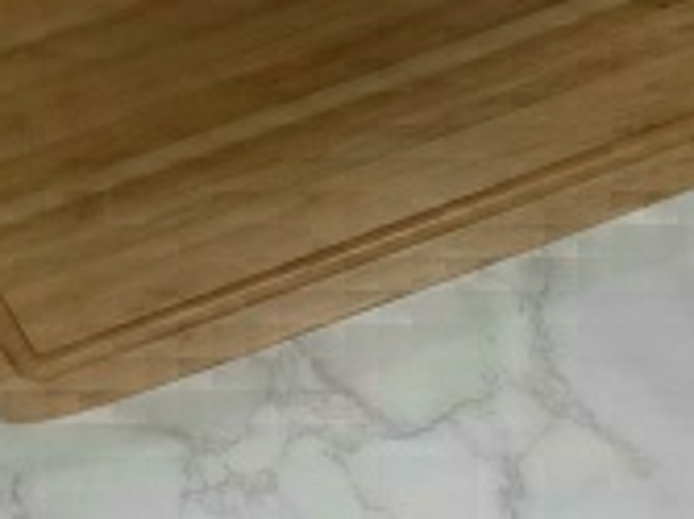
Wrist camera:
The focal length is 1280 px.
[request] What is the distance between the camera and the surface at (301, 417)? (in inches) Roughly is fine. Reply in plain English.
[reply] Seen from the camera, the surface at (301, 417) lies at a depth of 18 in.
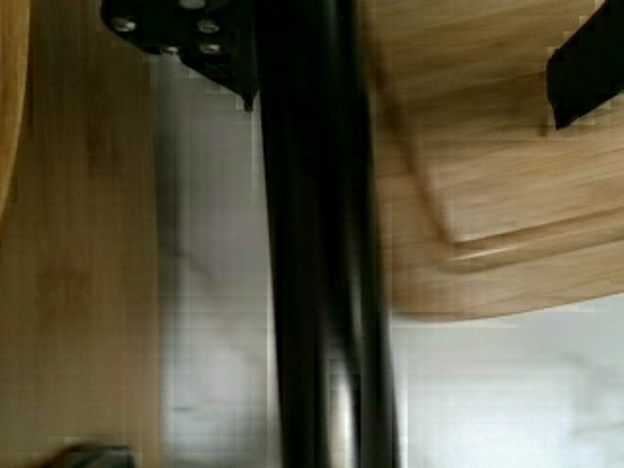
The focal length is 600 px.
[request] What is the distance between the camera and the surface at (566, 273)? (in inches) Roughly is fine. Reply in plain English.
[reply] Seen from the camera, the surface at (566, 273) lies at a depth of 7 in.
